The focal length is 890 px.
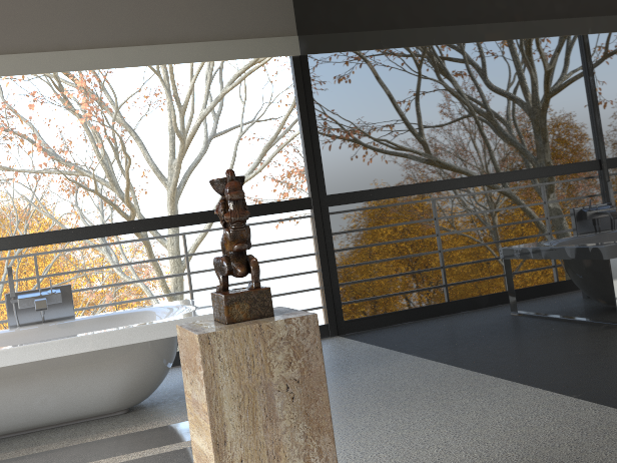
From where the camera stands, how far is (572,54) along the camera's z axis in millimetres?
3476

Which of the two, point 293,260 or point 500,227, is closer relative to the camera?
point 500,227

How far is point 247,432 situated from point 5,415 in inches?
118

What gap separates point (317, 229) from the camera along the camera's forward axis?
6.83 m

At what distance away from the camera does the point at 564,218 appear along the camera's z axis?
3.70 meters

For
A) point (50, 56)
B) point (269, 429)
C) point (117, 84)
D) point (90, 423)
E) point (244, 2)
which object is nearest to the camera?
point (269, 429)

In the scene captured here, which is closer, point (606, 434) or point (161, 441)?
point (606, 434)

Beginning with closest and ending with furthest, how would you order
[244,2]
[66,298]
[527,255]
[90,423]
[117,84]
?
[527,255]
[90,423]
[66,298]
[244,2]
[117,84]

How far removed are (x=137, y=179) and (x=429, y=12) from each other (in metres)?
4.22

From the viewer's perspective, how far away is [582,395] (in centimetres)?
377

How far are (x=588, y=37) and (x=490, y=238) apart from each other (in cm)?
127

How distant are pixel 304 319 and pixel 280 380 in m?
0.15

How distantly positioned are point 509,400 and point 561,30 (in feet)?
5.35

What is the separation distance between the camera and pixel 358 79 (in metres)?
5.73

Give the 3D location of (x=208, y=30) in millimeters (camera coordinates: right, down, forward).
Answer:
(-747, -1506, 6618)

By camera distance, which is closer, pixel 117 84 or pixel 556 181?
pixel 556 181

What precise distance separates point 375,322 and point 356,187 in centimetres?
92

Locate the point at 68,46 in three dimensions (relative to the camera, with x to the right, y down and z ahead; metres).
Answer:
(-1.70, -1.31, 6.32)

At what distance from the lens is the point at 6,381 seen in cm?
459

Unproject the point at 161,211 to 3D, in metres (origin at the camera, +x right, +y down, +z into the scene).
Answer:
(-1.35, -0.18, 8.24)

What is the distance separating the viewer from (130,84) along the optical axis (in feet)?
27.6

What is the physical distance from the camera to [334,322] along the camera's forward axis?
270 inches

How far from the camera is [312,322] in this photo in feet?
7.00
